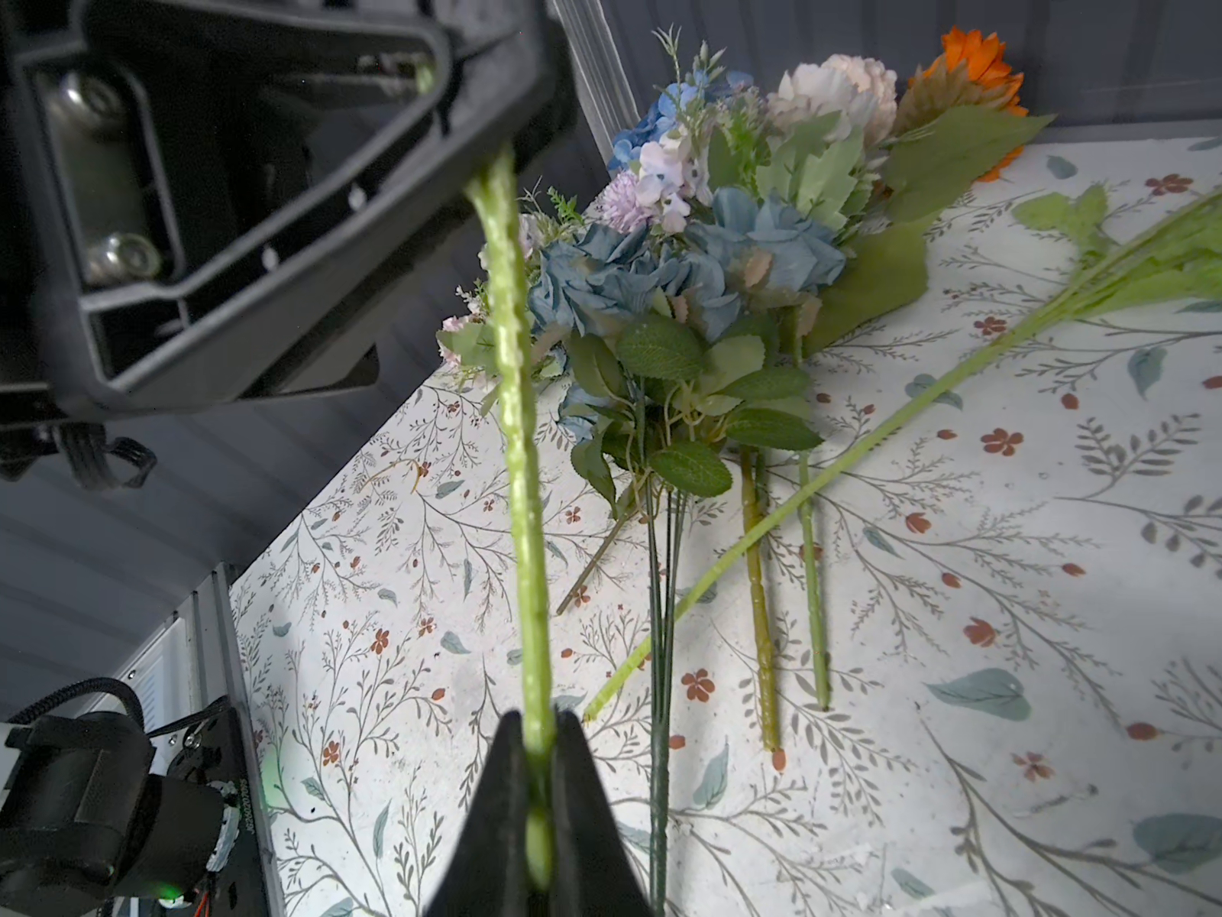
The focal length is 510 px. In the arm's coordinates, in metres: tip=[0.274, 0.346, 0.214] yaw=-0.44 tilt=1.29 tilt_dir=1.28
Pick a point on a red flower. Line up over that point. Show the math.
Red flower: at (699, 685)
Where the gripper would land: (536, 740)
Gap right in the picture: about -0.006 m (as if seen from straight overhead; perspective puts the point's pixel right of the landing spot)
Gap up in the picture: about 0.079 m
Picture right, in the arm's axes = (cos(yaw), sin(yaw)) = (cos(-0.44), sin(-0.44)) = (0.905, -0.426)
Picture up, in the arm's axes = (-sin(yaw), cos(yaw)) = (0.426, 0.905)
Move = gap right * picture right + gap up * picture up = -0.006 * (0.905, -0.426) + 0.079 * (0.426, 0.905) = (0.028, 0.074) m
New position = tip + move = (0.274, 0.346) + (0.028, 0.074) = (0.302, 0.420) m
Distance to move = sqrt(0.028^2 + 0.074^2) = 0.079 m
Lined up already (within 0.02 m)? 0.079 >= 0.02, so no
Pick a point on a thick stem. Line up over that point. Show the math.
Thick stem: at (495, 186)
Where the gripper would land: (536, 740)
Gap right in the picture: about 0.029 m (as if seen from straight overhead; perspective puts the point's pixel left of the landing spot)
Gap up in the picture: about 0.050 m
Picture right, in the arm's axes = (cos(yaw), sin(yaw)) = (cos(-0.44), sin(-0.44)) = (0.905, -0.426)
Picture up, in the arm's axes = (-sin(yaw), cos(yaw)) = (0.426, 0.905)
Move = gap right * picture right + gap up * picture up = 0.029 * (0.905, -0.426) + 0.050 * (0.426, 0.905) = (0.048, 0.033) m
New position = tip + move = (0.274, 0.346) + (0.048, 0.033) = (0.322, 0.379) m
Distance to move = sqrt(0.048^2 + 0.033^2) = 0.058 m
Lined up already (within 0.02 m)? 0.058 >= 0.02, so no
